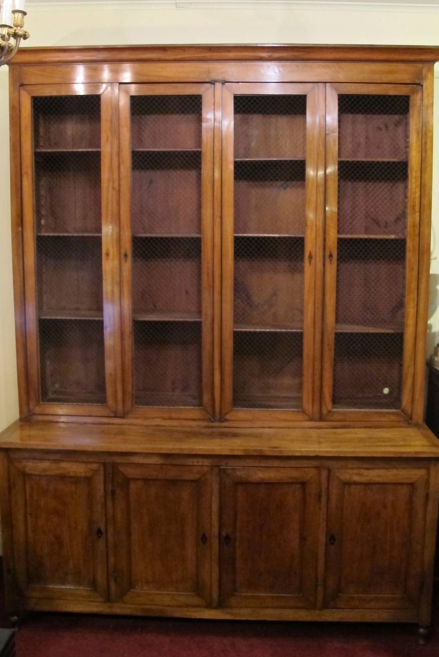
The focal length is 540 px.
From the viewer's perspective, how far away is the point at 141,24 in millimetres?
2677

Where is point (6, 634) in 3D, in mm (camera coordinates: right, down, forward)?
(-519, 745, 1343)

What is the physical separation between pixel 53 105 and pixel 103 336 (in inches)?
43.4

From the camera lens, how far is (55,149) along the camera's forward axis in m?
2.51

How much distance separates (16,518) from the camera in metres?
2.44

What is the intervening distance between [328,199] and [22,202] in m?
1.39

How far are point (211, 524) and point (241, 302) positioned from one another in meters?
1.02

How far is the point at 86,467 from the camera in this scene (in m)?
2.39

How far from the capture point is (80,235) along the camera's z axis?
8.29 feet

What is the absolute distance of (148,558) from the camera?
2427 mm

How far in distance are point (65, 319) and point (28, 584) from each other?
1.21 metres

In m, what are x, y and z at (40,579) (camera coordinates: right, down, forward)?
(-0.81, 1.13, 2.48)

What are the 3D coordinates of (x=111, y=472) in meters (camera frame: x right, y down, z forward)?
(-0.47, 0.63, 2.38)

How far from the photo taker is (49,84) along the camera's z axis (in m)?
2.39

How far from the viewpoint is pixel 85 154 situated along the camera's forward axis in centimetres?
250

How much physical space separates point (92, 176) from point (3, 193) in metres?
0.59

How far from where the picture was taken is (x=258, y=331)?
8.39 ft

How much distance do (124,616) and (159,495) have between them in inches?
25.0
